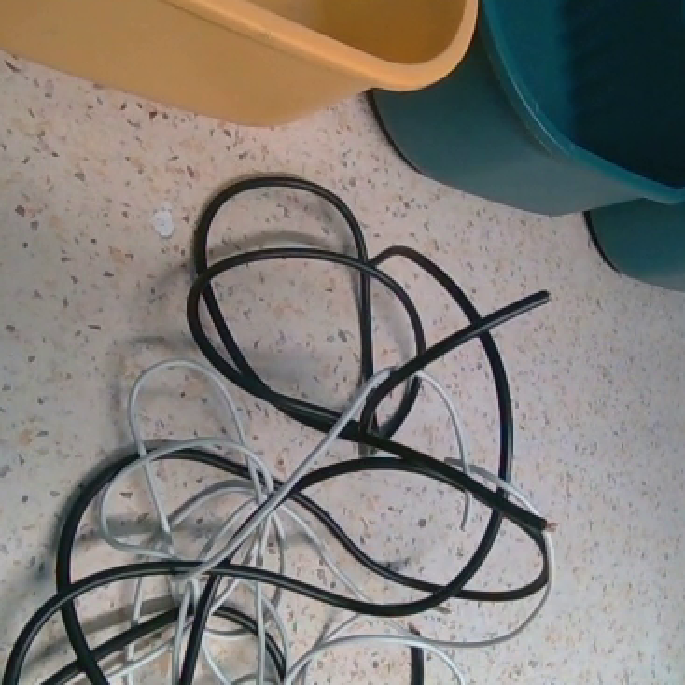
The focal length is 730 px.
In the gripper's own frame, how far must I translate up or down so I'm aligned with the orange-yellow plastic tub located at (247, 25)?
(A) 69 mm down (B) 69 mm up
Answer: B
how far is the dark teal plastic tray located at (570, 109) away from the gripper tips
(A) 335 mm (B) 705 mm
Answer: A
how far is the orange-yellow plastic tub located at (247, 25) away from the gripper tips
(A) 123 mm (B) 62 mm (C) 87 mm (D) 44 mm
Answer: A
